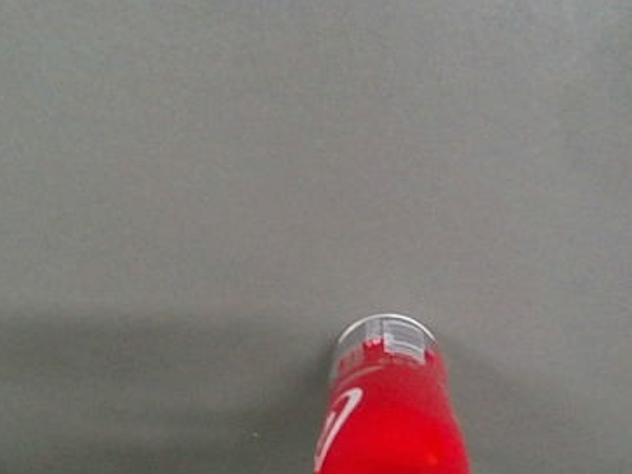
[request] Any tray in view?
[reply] No.
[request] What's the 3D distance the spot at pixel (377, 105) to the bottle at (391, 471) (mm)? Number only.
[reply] 173
